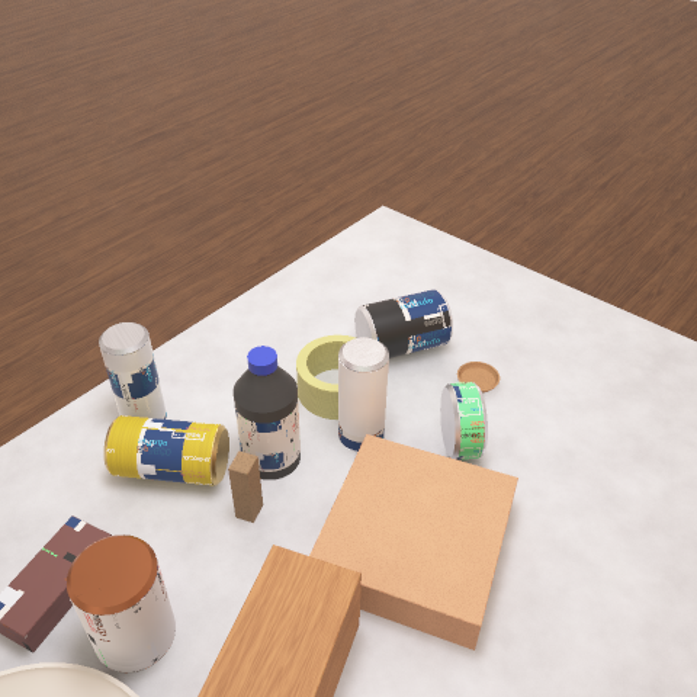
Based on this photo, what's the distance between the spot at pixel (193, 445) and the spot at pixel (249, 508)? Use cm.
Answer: 9
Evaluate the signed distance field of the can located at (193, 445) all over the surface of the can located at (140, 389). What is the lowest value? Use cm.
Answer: 1
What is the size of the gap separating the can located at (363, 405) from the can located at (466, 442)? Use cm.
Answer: 7
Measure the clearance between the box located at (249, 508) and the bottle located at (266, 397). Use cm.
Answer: 3
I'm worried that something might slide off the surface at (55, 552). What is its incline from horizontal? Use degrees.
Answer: 0
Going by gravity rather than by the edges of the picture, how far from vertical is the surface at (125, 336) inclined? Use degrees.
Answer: 90
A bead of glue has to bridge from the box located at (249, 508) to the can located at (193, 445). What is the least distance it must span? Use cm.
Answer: 3
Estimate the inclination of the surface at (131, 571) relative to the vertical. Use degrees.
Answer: 90
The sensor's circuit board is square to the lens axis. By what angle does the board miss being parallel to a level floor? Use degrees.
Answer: 48
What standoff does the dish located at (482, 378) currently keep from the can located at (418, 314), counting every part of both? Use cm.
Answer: 4
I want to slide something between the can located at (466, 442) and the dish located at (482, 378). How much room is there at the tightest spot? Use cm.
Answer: 5
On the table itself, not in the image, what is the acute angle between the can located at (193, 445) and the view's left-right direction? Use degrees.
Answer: 6
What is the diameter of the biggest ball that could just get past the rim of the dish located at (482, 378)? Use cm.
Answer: 5
